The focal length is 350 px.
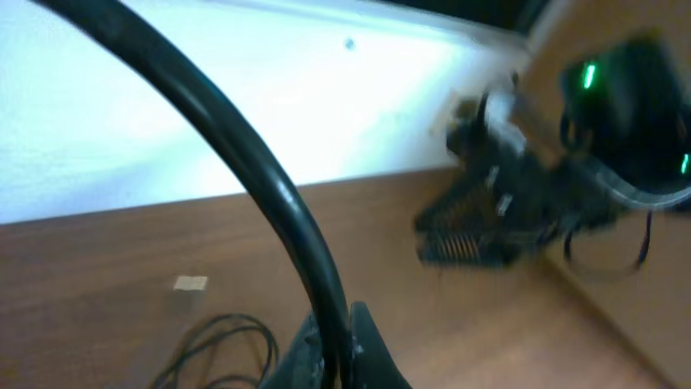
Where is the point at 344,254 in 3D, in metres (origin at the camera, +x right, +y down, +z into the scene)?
(-0.004, 0.118, 0.705)

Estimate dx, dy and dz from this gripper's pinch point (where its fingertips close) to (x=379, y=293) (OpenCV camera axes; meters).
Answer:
(0.062, 0.151, 0.567)

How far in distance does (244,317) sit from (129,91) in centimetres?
36.4

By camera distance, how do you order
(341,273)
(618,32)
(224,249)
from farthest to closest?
(618,32) → (341,273) → (224,249)

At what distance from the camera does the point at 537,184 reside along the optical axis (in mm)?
246

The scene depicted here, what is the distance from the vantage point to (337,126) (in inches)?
28.58

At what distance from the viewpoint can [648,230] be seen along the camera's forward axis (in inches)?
29.70

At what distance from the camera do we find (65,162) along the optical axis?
0.496 meters

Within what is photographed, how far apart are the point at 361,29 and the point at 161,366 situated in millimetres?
585

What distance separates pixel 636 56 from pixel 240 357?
1.790 ft

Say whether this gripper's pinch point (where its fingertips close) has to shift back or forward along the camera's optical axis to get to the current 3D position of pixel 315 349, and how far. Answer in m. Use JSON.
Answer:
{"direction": "back", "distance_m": 0.028}

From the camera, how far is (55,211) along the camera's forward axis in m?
0.542

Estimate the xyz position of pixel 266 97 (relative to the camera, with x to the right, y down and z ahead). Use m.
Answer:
(-0.136, -0.164, 0.588)

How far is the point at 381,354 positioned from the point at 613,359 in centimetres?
94.6

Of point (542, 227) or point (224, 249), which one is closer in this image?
point (542, 227)

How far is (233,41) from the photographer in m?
0.495

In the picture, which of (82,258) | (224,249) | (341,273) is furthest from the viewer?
(341,273)

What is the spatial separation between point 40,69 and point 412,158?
0.776m

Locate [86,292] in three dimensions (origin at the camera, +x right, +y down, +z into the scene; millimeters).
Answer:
(-367, 137, 490)

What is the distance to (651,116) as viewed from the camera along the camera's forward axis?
236 mm

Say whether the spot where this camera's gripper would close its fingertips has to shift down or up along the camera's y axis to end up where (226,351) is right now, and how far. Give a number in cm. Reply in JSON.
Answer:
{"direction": "down", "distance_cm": 18.9}

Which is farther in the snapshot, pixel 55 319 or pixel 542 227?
pixel 55 319

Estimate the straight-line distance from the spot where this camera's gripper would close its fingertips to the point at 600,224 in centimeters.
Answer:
25.7

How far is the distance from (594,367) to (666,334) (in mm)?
204

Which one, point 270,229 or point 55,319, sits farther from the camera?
point 270,229

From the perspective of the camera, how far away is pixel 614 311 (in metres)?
0.833

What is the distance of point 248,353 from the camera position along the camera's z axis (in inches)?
19.93
